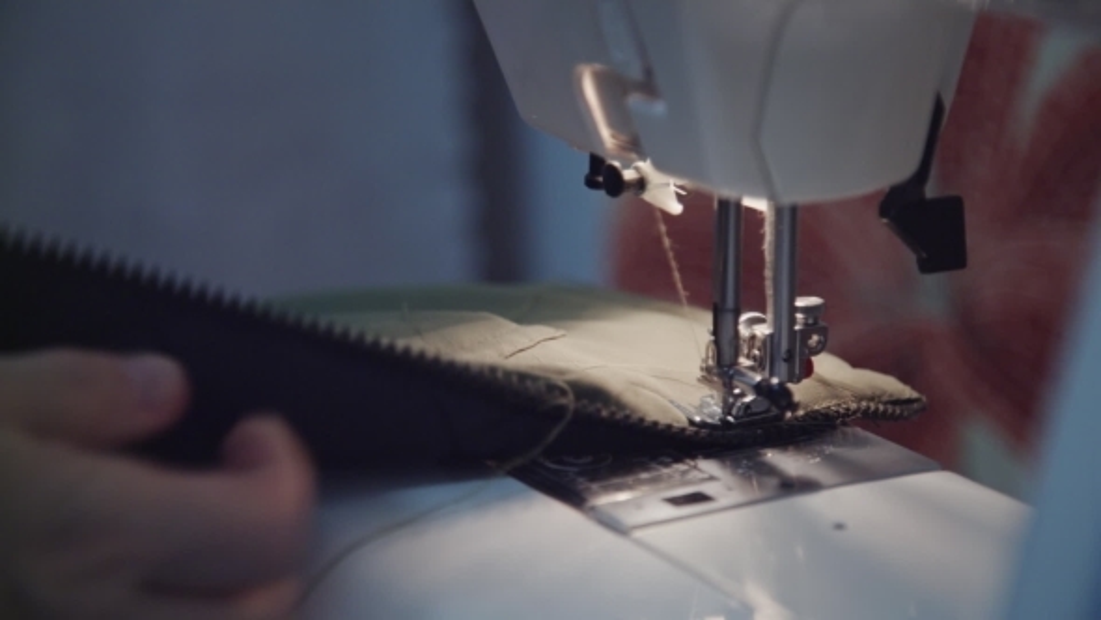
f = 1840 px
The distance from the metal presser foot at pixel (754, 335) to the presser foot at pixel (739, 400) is 0.020 m.
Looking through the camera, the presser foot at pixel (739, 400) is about 0.458 m away.
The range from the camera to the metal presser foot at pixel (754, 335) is 0.448 m.
